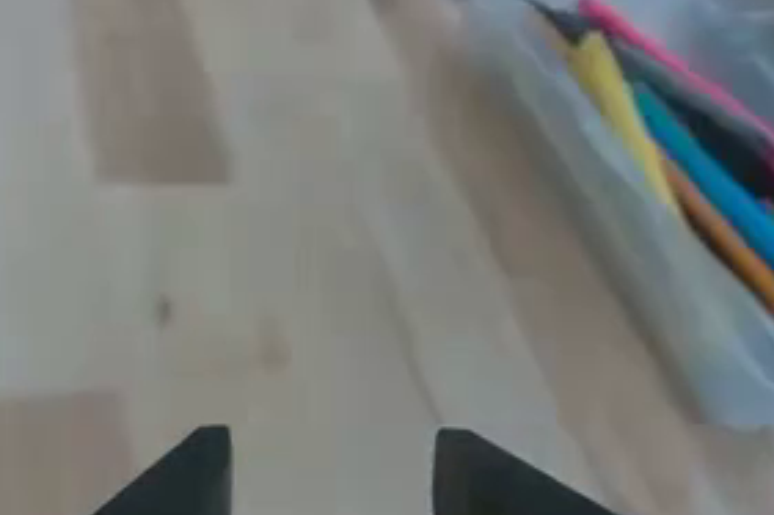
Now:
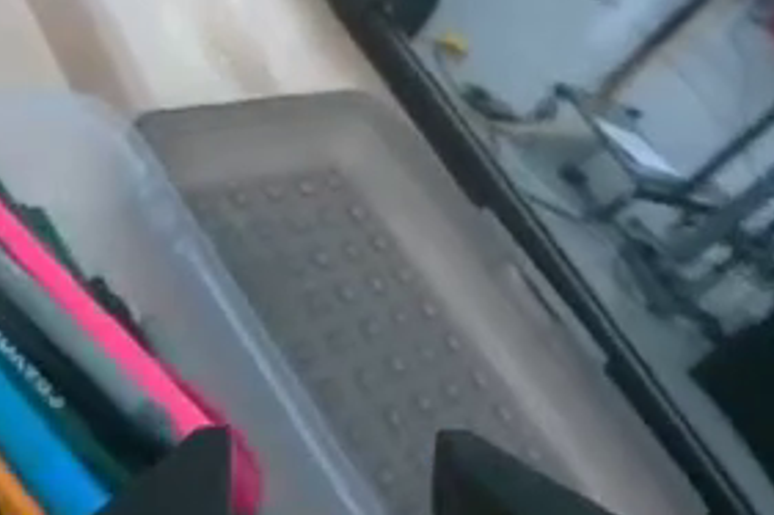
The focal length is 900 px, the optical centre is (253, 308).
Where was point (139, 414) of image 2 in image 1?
[747, 141]
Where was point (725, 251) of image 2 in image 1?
out of view
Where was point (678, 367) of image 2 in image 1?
out of view
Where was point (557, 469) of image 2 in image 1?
out of view
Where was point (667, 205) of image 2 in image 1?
out of view
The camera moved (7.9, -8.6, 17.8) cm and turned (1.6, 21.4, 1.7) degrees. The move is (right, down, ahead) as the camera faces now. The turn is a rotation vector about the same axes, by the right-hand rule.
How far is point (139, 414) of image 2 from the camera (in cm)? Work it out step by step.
In image 1: (747, 141)
Lens distortion: small
With the camera's turn undone = (747, 141) rotated by (-1.6, -21.4, -1.7) degrees = (364, 177)
Parallax in y = 177 - 414 = -237 px
Pixels from centre = 177 - 308 = -131 px
Depth = (focal length * move down - pixels from centre * move ahead) / parallax = (900 * (-8.6) - (-131) * 17.8) / (-237) = (-7740 - (-2331.8)) / (-237) = -5408.2 / (-237) = 22.8 cm
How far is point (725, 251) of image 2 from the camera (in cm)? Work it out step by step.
In image 1: out of view, so can't triangulate
Depth ≈ 282.5 cm
